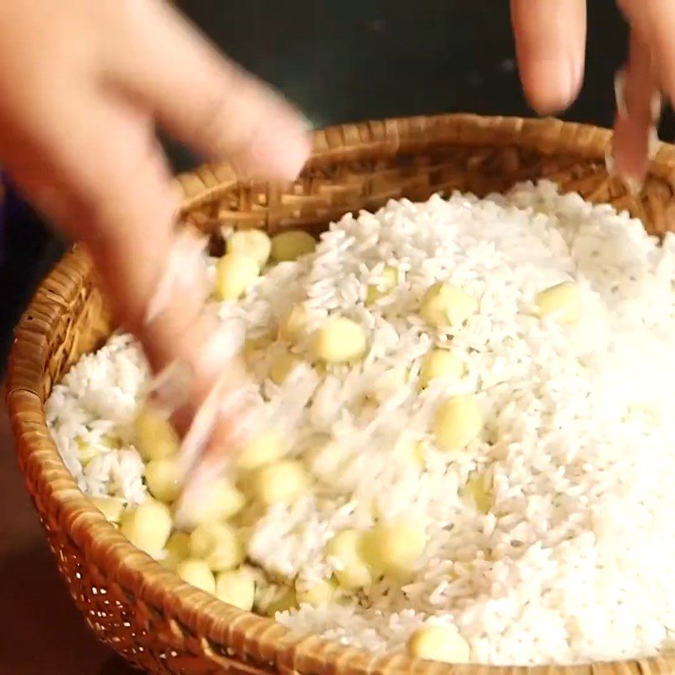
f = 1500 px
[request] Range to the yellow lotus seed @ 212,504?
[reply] roughly 32.5 cm
